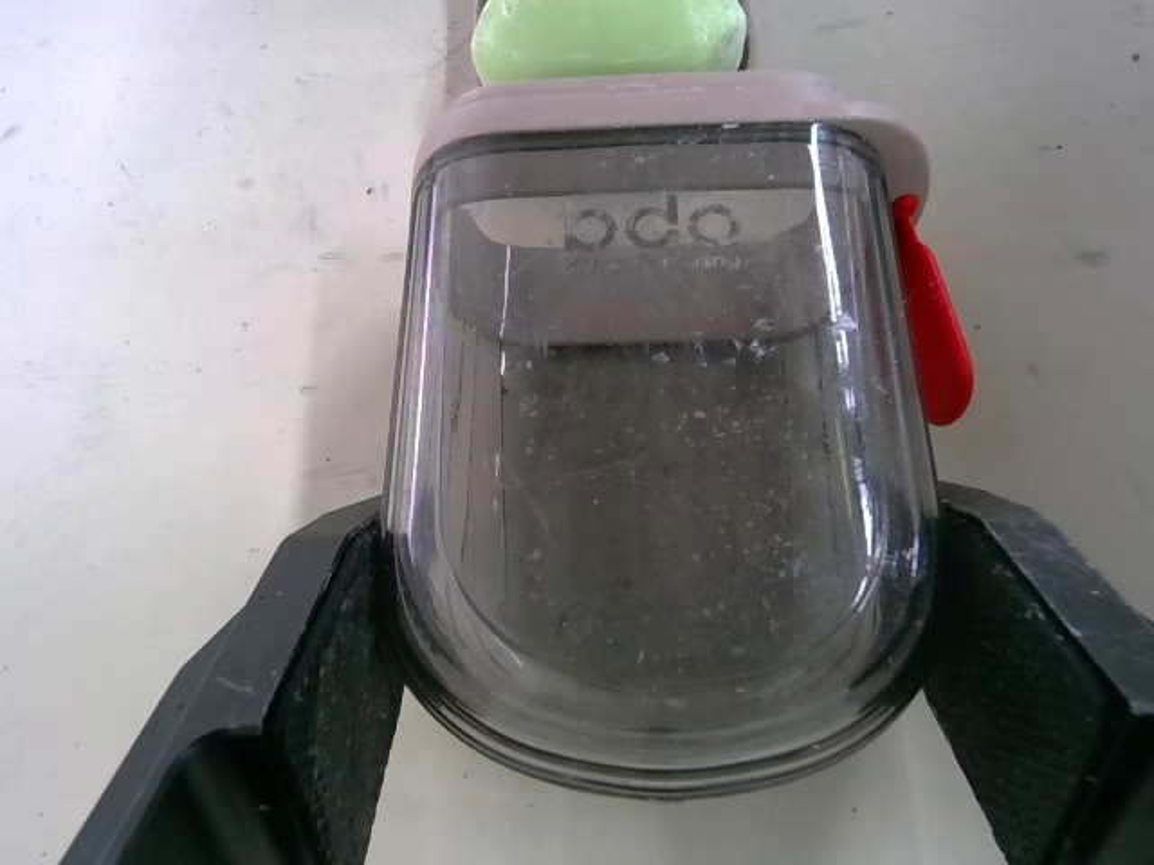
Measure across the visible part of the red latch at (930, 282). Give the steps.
Real size ≈ 3.3 cm
Endpoints: (916, 197), (954, 423)
Size in the image = sqrt((954 - 916)^2 + (423 - 197)^2) = 229 px
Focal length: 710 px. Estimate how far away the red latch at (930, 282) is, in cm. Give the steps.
Distance from the camera = focal length * real size / size in the image = 710 * 3.3 / 229 = 10.2 cm
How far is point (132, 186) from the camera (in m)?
0.15
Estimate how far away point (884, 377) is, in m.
0.08
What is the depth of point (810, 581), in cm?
7.5
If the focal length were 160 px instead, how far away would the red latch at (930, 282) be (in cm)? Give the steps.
Distance from the camera = focal length * real size / size in the image = 160 * 3.3 / 229 = 2.3 cm
